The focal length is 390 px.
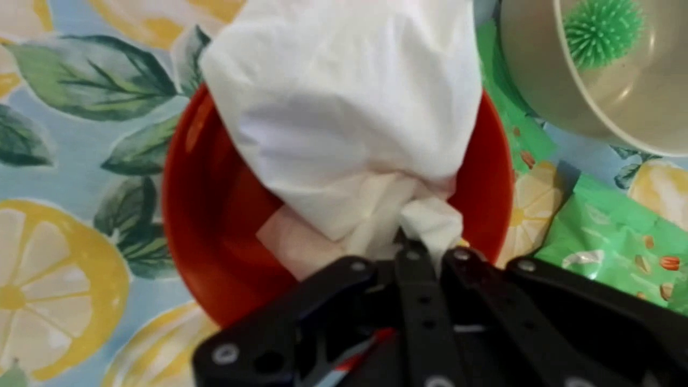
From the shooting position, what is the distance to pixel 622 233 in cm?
23.3

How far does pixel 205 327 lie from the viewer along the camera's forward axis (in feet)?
0.626

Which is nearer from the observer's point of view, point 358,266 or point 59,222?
point 358,266

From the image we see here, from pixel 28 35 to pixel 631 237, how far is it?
1.066ft

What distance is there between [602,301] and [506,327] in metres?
0.035

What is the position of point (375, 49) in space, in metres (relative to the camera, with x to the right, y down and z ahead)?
(0.010, -0.049, 0.133)

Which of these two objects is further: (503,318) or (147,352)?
(147,352)

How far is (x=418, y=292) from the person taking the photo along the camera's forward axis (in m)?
0.100

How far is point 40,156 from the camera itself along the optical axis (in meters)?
0.167

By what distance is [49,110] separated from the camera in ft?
0.551

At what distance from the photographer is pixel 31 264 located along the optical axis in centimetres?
16.8

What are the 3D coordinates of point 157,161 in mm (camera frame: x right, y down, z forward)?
(-85, -15, 178)

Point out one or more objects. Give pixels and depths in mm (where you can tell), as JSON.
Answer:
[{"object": "green spiky ball", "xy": [601, 33], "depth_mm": 202}, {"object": "crumpled white tissue", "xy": [344, 102]}]

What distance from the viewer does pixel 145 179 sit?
17.7 centimetres

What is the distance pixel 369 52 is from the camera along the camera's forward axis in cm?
13.3

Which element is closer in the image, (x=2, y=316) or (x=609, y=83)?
(x=2, y=316)

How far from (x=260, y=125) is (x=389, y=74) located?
4.8cm

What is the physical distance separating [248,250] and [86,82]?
0.102m
